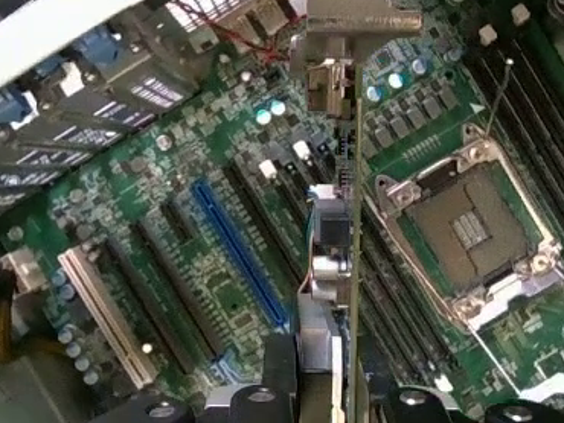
What distance separates the open processor socket at <468, 221> from the camera, in metres? -> 0.332 meters
If you measured from the camera, would the silver metal bracket at <362, 8> or the green motherboard at <173, 169> be closer? -> the silver metal bracket
How far does the camera sit from the graphics card at <337, 260>, in metres? -> 0.152 meters
What's the as-the-crow-flies distance from the graphics card at <337, 260> to the silver metal bracket at <362, 8>, in metres? -> 0.062 meters
